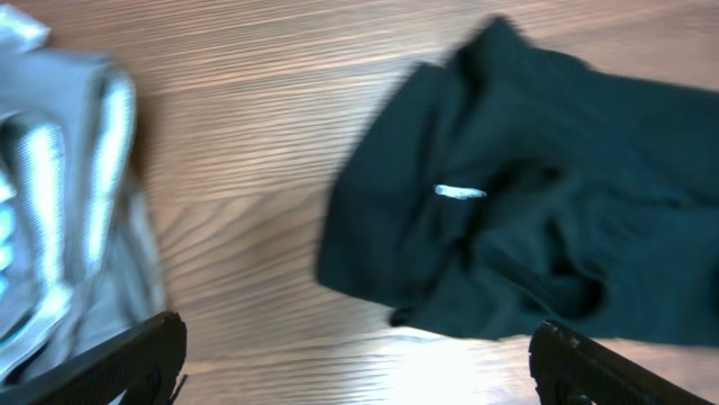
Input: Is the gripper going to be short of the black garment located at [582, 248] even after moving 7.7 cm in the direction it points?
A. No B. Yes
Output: B
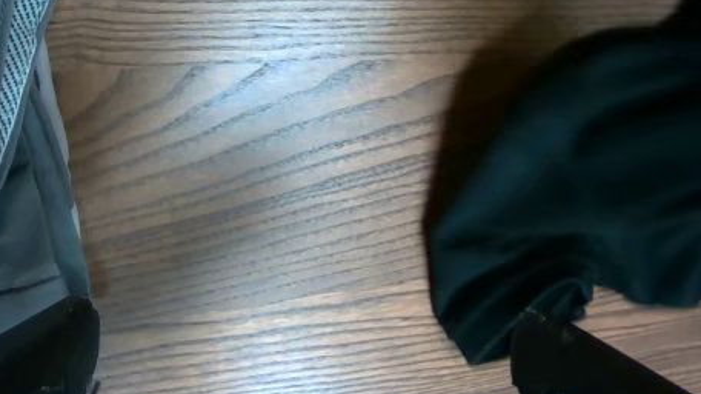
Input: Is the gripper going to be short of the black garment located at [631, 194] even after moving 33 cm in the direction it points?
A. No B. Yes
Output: A
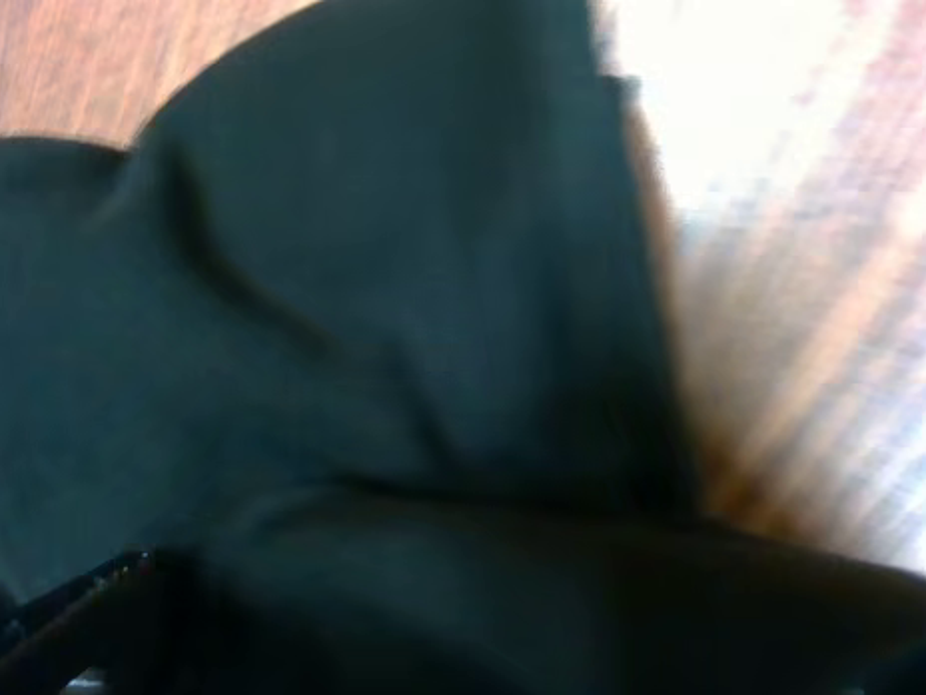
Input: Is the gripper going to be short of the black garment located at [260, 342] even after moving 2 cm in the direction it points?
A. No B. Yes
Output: B
